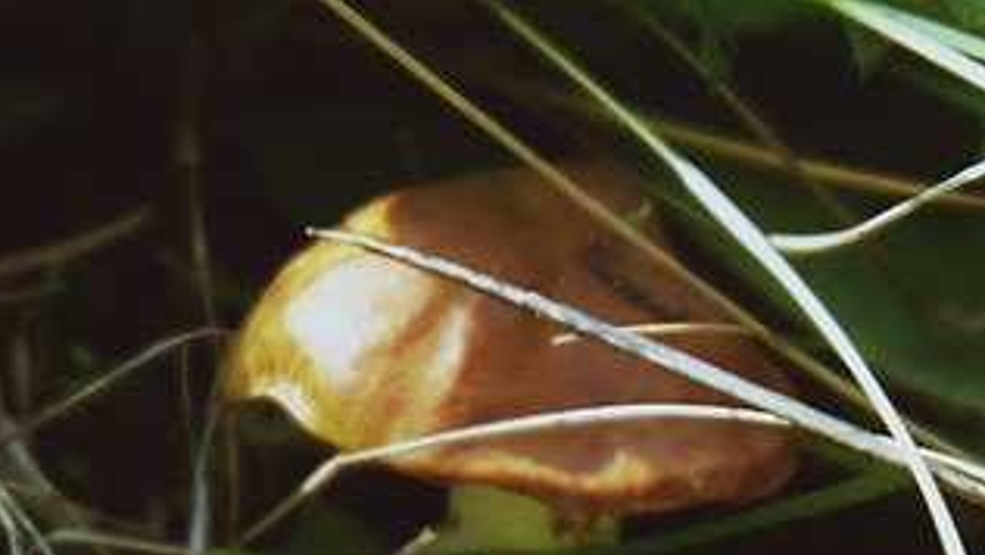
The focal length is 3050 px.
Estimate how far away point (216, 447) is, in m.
0.275
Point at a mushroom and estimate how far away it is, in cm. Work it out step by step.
Pixel: (509, 372)
Edges: (291, 260), (752, 497)
Size in the image = sqrt((752 - 291)^2 + (497 - 260)^2) = 518 px
Real size: about 4.2 cm
Depth = focal length * real size / size in the image = 3050 * 4.2 / 518 = 24.7 cm
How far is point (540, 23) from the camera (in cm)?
29.2
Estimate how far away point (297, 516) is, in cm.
27.2
